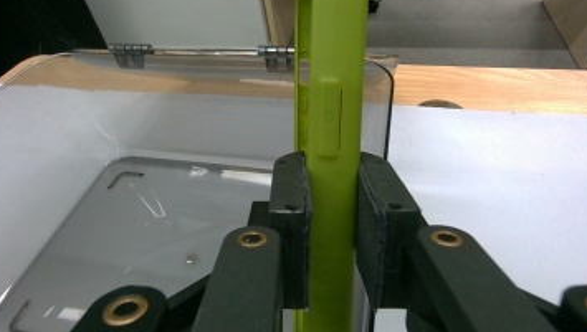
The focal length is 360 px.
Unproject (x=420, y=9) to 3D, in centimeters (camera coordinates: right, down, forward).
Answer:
(61.5, -75.9, 170.6)

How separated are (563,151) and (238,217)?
240 millimetres

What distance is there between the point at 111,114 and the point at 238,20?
1.232m

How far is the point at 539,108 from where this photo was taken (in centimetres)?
32.0

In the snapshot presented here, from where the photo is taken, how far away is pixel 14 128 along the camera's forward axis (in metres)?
0.226

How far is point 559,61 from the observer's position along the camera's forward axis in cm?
131.9

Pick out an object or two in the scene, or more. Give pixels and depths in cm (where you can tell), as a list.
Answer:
- clear smoky plastic box [116,202]
- lime green phone case [329,119]: 7.6 cm

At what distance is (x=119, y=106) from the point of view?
272 millimetres

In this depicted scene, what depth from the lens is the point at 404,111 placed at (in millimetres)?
307

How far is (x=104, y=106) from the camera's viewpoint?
0.900ft

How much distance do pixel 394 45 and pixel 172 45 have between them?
952 mm

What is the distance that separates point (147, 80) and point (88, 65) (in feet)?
0.142

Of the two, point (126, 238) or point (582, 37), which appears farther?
point (582, 37)

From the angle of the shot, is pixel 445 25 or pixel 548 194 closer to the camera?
pixel 548 194

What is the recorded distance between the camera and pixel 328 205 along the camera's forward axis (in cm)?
9.3

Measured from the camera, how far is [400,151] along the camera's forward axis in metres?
0.277

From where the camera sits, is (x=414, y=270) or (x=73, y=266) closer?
(x=414, y=270)

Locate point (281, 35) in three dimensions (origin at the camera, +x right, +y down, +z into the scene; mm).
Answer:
(-47, -544, 1484)
